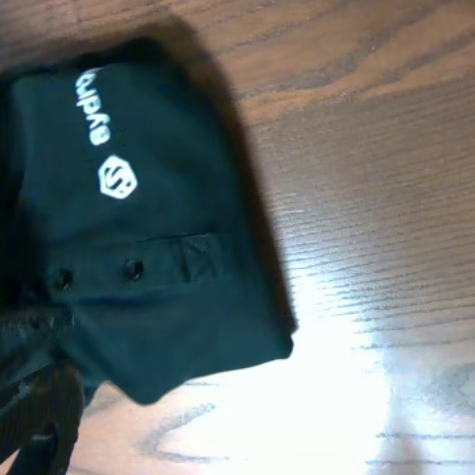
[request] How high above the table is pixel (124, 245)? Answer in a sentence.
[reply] Its height is 2.1in.
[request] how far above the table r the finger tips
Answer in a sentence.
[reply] The tips are 7.5in up.
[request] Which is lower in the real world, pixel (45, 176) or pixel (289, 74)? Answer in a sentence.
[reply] Pixel (289, 74) is lower.
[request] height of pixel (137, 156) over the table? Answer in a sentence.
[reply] It's 1.8in up.
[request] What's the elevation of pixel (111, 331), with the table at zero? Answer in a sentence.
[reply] It's 2.2in up.
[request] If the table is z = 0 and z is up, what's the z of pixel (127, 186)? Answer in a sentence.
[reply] Its height is 1.9in.
